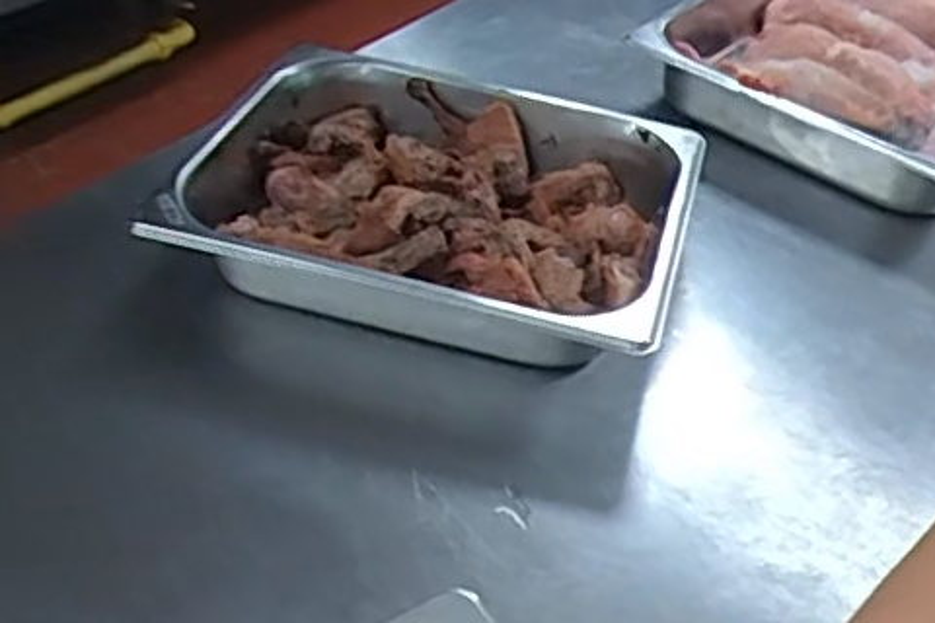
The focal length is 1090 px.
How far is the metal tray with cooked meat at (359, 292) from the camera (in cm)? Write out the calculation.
Endpoints: (146, 202), (666, 321)
True size ≈ 36.5 cm
Size in the image = √((666 - 146)² + (321 - 202)²) = 533 px
Distance = focal length × true size / size in the image = 1090 × 36.5 / 533 = 74.6 cm
